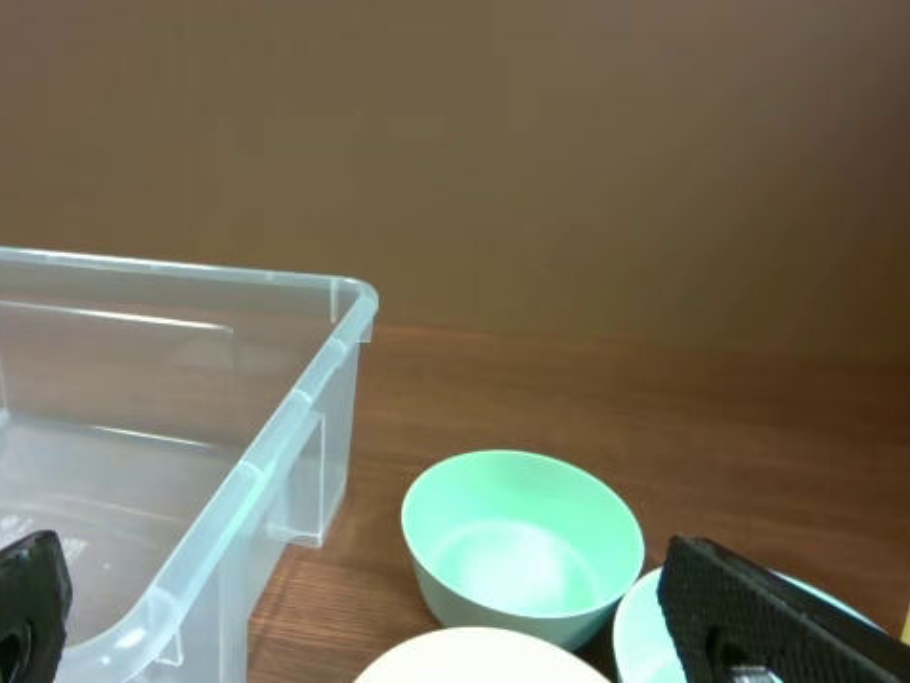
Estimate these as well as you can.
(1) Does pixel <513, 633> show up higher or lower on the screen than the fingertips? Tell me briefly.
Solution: In the picture, pixel <513, 633> appears lower than the fingertips.
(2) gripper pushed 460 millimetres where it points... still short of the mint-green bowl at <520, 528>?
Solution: no
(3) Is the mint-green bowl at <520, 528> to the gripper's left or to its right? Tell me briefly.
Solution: Looks like right.
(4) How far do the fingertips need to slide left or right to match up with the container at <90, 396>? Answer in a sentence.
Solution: I'd say 213 millimetres left.
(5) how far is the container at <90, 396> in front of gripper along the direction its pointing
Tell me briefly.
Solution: 318 millimetres.
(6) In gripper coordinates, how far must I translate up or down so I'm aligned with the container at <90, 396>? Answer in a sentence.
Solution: The gripper should go 156 millimetres down.
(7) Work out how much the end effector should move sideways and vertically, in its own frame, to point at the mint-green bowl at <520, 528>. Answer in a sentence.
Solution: Go 81 millimetres right and 183 millimetres down.
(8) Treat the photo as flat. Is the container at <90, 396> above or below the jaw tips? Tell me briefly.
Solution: In the photo, the container at <90, 396> is above the jaw tips.
